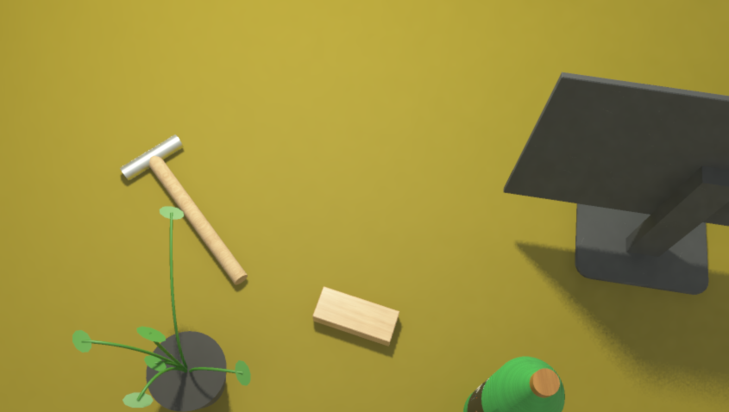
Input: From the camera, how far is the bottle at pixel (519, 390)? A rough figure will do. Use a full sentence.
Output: The distance between the lens and the bottle at pixel (519, 390) is 80 cm.
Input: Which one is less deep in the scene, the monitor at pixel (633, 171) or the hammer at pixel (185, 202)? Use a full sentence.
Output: Comparing how far the monitor at pixel (633, 171) and the hammer at pixel (185, 202) are from the camera, the nearer is the monitor.
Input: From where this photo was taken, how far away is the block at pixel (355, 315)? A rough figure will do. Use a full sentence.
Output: From the viewpoint of this photo, the block at pixel (355, 315) is 108 cm away.
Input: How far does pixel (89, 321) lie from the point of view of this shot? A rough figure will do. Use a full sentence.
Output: The z-distance from the camera to pixel (89, 321) is 110 cm.
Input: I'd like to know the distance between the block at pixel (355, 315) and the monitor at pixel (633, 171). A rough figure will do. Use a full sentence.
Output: The Euclidean distance from the block at pixel (355, 315) to the monitor at pixel (633, 171) measures 46 cm.
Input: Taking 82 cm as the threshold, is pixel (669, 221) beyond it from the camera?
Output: Yes.
